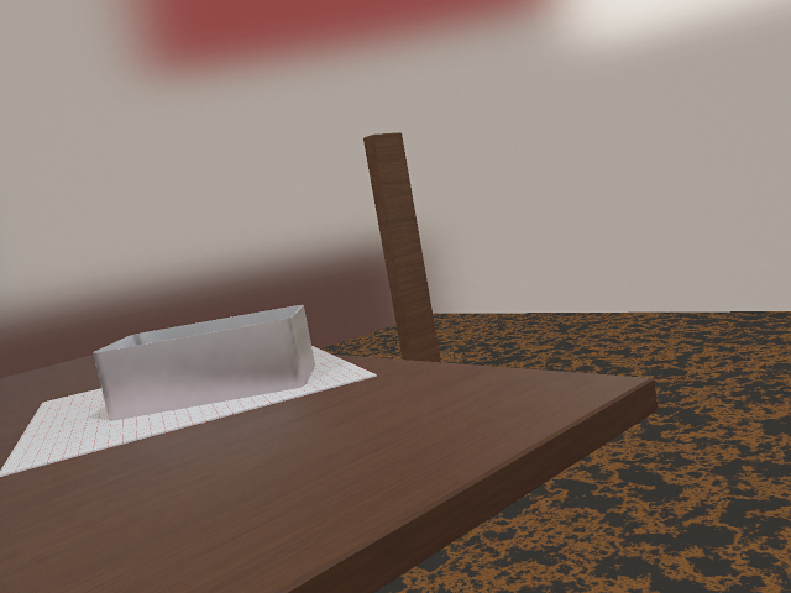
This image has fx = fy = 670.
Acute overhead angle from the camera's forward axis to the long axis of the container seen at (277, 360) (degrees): 90
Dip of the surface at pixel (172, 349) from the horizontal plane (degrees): 90
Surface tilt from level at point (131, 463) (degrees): 0
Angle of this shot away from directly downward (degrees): 83
